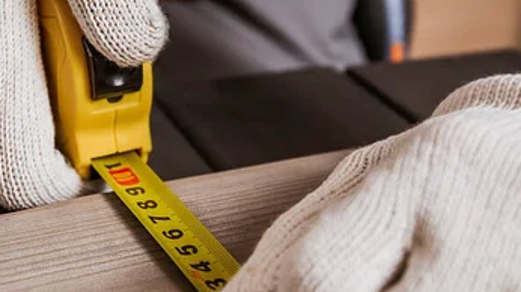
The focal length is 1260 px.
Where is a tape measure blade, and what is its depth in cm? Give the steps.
Location: (169, 223)
Opposite edges: (109, 157), (225, 285)
Size in the image = sqrt((225 - 109)^2 + (285 - 157)^2) = 173 px
True size ≈ 6.1 cm
Depth = focal length * true size / size in the image = 1260 * 6.1 / 173 = 44.4 cm
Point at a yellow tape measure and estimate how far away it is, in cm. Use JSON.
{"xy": [119, 140], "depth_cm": 49.0}
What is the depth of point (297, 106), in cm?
57.6
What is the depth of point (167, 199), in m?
0.460
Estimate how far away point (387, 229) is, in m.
0.371
